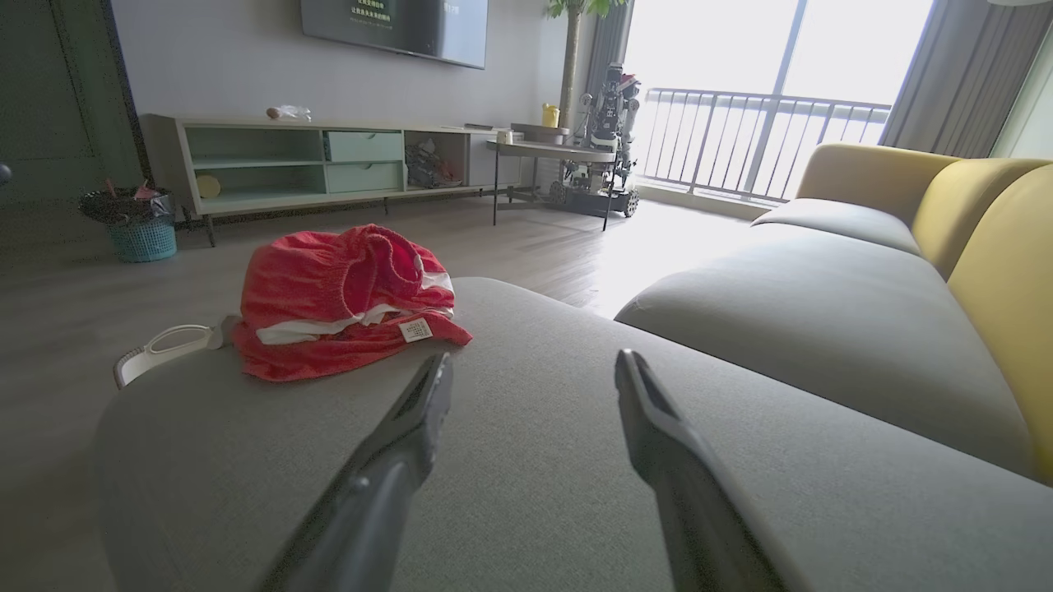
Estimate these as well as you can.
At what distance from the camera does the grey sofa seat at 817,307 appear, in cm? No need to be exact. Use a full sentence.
In this image, the depth of the grey sofa seat at 817,307 is roughly 67 cm.
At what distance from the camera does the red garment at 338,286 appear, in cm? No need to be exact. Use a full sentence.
In this image, the depth of the red garment at 338,286 is roughly 37 cm.
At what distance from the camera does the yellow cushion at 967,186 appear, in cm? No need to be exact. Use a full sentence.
In this image, the depth of the yellow cushion at 967,186 is roughly 129 cm.
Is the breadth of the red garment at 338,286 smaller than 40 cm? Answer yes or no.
Yes.
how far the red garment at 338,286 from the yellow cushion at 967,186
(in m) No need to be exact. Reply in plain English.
Straight-line distance, the red garment at 338,286 to the yellow cushion at 967,186: 1.95 m.
